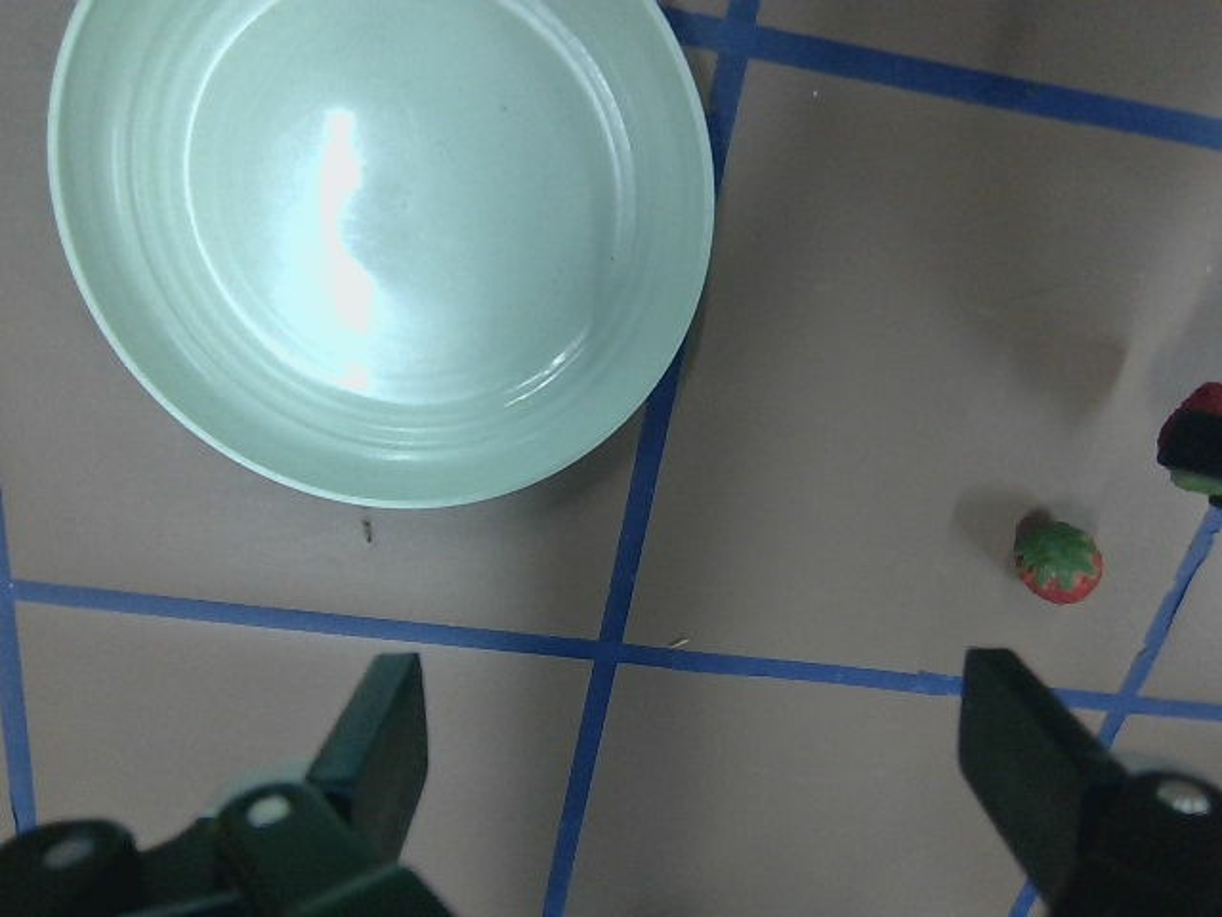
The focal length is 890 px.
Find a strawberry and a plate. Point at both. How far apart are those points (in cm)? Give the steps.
Strawberry: at (1058, 562), depth ≈ 33.6 cm
Plate: at (388, 239), depth ≈ 28.7 cm
Gap across the image ≈ 26.4 cm
Depth gap = 33.6 - 28.7 = 4.9 cm
Distance = √(gap across the image² + depth gap²) = √(26.4² + 4.9²) = 26.9 cm
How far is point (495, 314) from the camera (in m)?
0.300
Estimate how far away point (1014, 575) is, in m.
0.368
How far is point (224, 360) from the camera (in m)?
0.294
